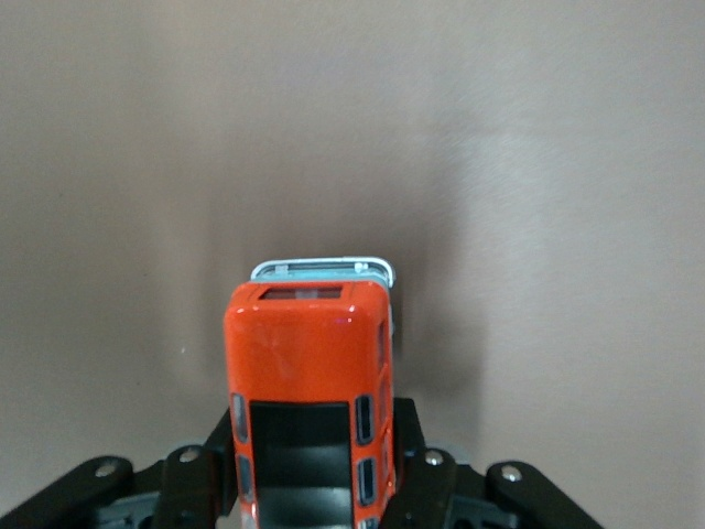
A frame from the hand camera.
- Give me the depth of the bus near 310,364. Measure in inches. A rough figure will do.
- 4 inches
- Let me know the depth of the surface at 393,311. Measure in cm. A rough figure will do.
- 17 centimeters
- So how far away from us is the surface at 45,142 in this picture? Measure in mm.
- 176 millimeters
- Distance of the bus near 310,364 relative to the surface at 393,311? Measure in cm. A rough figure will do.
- 6 centimeters
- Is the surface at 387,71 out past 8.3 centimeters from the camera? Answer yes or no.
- Yes
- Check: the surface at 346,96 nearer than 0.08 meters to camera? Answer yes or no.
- No
